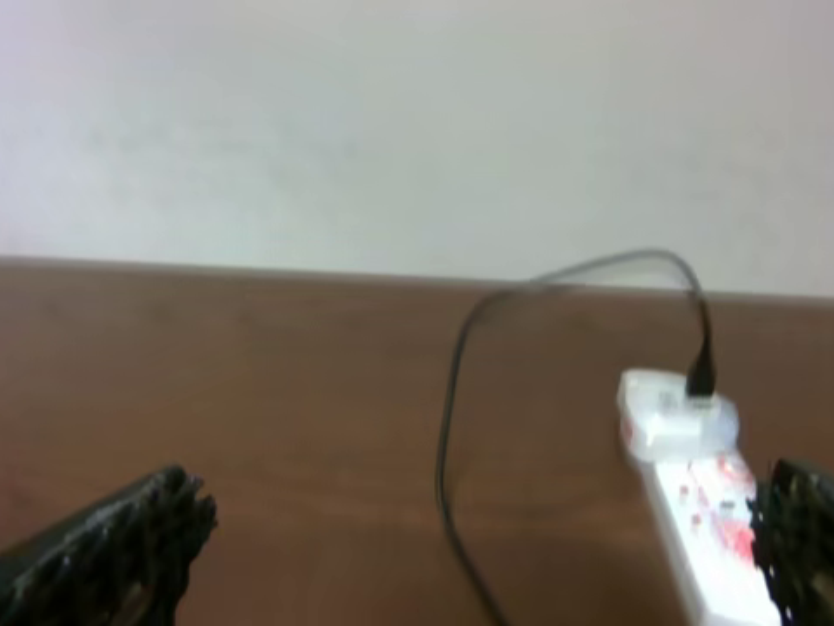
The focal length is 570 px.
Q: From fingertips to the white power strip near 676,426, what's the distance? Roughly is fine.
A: 29 cm
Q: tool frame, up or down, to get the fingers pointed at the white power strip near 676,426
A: down
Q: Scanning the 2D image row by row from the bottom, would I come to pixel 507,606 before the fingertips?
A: yes
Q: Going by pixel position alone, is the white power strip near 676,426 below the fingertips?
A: no
